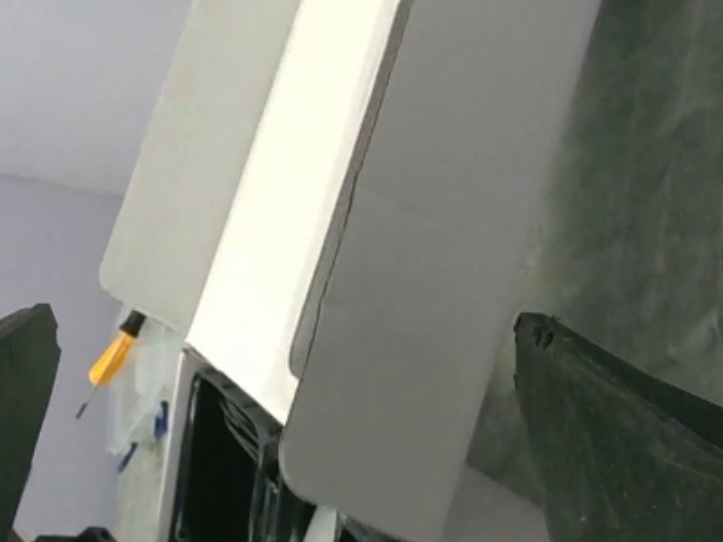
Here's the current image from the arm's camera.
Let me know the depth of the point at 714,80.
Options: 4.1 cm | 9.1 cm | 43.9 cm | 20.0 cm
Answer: 20.0 cm
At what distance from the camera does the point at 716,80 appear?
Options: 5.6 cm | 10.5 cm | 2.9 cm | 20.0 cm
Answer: 20.0 cm
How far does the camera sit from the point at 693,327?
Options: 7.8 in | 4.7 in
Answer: 7.8 in
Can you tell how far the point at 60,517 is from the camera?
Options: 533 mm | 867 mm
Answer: 867 mm
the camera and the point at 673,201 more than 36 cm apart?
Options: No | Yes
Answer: No
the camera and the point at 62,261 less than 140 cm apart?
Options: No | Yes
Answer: Yes
